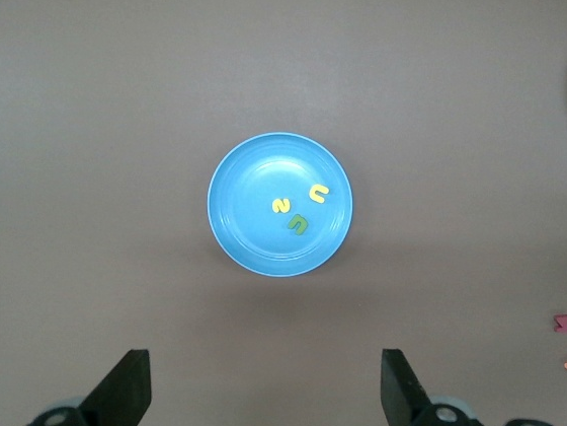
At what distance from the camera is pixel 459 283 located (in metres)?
0.561

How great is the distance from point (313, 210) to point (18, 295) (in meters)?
0.460

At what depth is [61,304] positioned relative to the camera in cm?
59.3

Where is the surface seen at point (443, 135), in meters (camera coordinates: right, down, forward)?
(0.221, -0.107, 0.534)

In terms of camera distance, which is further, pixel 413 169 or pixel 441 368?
pixel 441 368

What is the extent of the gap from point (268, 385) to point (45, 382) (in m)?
0.347

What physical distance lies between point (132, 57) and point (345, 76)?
29.5 centimetres

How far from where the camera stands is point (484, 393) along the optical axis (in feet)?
1.906

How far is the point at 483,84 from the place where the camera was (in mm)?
522

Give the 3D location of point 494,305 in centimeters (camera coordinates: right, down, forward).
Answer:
(30.7, 13.5, 56.3)

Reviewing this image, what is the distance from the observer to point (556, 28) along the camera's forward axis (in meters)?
0.508

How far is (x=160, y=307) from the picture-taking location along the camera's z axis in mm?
586

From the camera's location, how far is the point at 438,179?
21.36 inches

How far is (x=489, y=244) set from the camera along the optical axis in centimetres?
55.1

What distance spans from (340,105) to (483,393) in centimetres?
47.4

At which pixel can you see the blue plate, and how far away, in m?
[239, 236], 0.555 m

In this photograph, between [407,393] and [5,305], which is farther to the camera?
[5,305]

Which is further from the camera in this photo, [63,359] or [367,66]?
[63,359]
